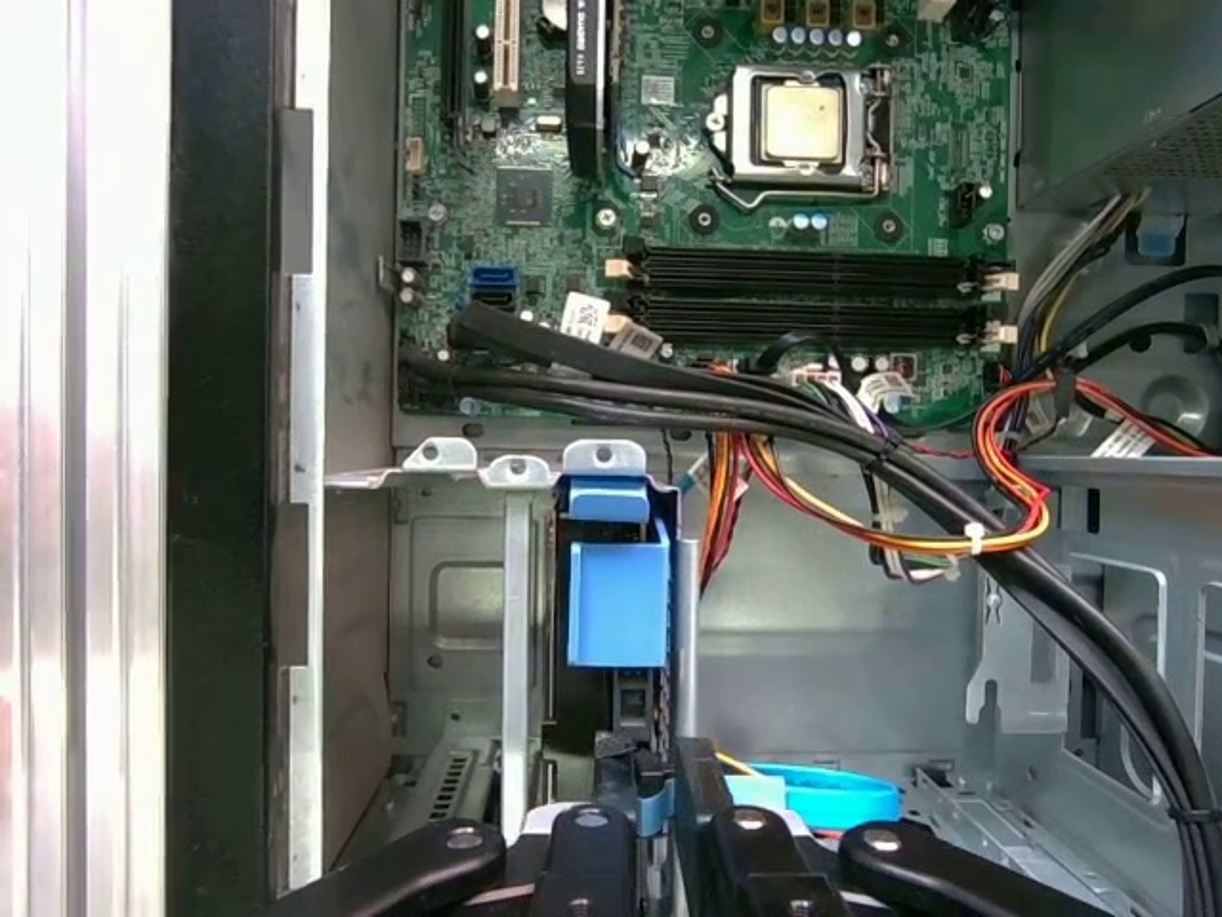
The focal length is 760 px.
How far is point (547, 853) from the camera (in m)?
0.10
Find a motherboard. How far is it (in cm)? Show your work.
Position in the image: (659, 180)
Edge pixels: (400, 211), (1007, 211)
Size in pixels = 1007 - 400 = 607 px
True size: about 24.3 cm
Distance = focal length * true size / size in pixels = 760 * 24.3 / 607 = 30.4 cm
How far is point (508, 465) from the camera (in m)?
0.16
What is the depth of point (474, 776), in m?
0.28
